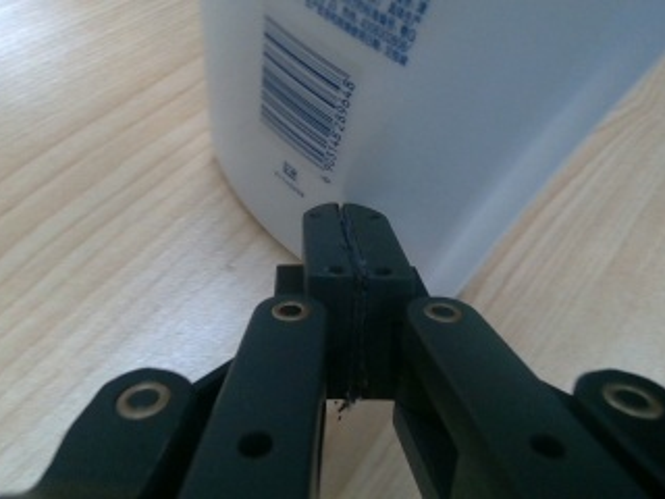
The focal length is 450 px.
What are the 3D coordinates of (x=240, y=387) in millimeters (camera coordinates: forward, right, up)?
(60, -12, -18)

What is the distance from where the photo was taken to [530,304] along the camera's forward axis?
0.15m

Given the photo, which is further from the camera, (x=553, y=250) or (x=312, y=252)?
(x=553, y=250)

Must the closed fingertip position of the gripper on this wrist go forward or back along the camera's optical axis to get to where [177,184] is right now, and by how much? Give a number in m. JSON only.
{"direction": "forward", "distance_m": 0.042}

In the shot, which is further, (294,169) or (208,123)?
(208,123)

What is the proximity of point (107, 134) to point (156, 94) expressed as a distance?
25 millimetres

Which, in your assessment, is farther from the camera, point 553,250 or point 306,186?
point 553,250

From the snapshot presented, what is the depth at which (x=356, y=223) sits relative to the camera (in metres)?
0.10

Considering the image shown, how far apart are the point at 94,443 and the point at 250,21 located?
0.299ft

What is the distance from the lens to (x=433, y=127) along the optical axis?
95 mm

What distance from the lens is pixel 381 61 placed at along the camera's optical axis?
0.09 metres

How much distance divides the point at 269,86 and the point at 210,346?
0.07 m

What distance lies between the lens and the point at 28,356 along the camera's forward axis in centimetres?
12.3

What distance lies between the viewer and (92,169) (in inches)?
5.95

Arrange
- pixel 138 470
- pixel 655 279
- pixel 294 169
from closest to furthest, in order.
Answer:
pixel 138 470
pixel 294 169
pixel 655 279

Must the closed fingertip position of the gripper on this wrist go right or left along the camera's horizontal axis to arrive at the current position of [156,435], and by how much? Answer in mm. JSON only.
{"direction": "left", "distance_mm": 26}

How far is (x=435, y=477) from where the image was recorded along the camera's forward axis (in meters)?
0.07

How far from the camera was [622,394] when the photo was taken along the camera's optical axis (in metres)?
0.06

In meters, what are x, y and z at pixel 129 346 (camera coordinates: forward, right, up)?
(0.128, -0.059, -0.028)

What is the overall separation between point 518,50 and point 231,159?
0.09 metres

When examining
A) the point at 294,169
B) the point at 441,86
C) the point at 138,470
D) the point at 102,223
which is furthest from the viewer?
the point at 102,223

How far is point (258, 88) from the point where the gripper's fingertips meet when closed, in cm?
4.9

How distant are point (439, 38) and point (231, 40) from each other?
0.06 meters

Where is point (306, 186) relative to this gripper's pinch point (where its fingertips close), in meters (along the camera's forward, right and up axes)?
(0.002, -0.011, 0.018)

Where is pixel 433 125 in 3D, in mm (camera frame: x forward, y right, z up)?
(94, 21, 26)

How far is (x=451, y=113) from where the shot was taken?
9.0cm
